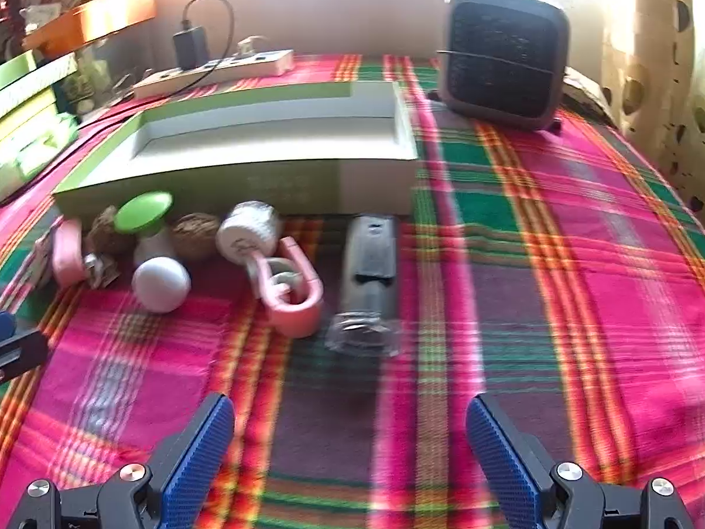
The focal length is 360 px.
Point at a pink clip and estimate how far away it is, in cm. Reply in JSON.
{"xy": [295, 319], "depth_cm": 13.5}
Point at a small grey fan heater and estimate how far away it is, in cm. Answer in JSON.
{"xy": [503, 60], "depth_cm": 23.1}
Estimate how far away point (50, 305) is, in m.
0.163
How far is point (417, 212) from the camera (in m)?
0.195
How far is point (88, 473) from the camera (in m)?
0.104
